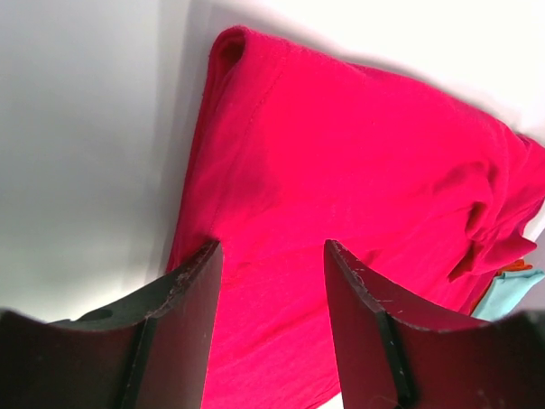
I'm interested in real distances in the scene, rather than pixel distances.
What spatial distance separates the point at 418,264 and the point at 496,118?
0.137 m

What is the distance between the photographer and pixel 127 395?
2.47 inches

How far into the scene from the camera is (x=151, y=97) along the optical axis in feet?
0.333

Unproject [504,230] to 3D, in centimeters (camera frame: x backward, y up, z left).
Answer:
(-44.1, -3.3, -29.5)

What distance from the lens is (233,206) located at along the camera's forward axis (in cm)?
13.8

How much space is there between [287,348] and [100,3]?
0.223 m

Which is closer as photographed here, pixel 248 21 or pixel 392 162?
pixel 248 21

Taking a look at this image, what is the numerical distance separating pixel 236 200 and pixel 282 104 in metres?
0.040

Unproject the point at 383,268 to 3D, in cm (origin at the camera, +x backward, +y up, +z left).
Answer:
(-27.2, -5.0, -8.6)

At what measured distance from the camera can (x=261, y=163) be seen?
0.448 feet

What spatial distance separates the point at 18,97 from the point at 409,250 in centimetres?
27.3

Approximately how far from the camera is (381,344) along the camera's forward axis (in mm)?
72

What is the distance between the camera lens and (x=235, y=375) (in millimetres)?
221

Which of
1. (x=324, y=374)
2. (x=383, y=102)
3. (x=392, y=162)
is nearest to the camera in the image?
(x=383, y=102)

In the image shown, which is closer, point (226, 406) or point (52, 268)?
point (52, 268)

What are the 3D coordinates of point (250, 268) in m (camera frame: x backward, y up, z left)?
(-0.169, -0.031, 0.011)

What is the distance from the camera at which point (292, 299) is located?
211 millimetres

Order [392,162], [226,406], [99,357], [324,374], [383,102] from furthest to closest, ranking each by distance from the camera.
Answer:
1. [324,374]
2. [226,406]
3. [392,162]
4. [383,102]
5. [99,357]

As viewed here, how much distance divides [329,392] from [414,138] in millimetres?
273

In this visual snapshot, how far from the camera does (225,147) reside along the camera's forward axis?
11.9cm

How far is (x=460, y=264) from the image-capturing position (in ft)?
1.357

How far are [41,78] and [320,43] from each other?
0.300 feet

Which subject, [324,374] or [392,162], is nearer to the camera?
[392,162]
